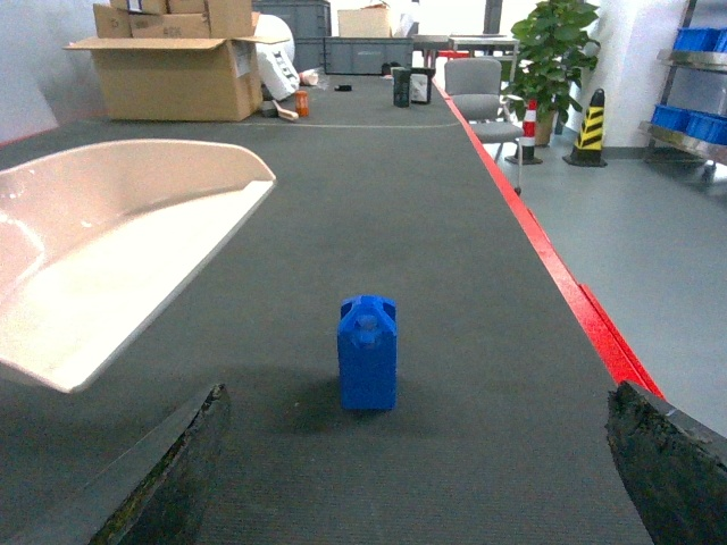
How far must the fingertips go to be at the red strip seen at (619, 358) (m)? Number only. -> 0.407
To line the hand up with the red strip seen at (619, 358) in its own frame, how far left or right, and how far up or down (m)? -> right by 0.225 and down by 0.210
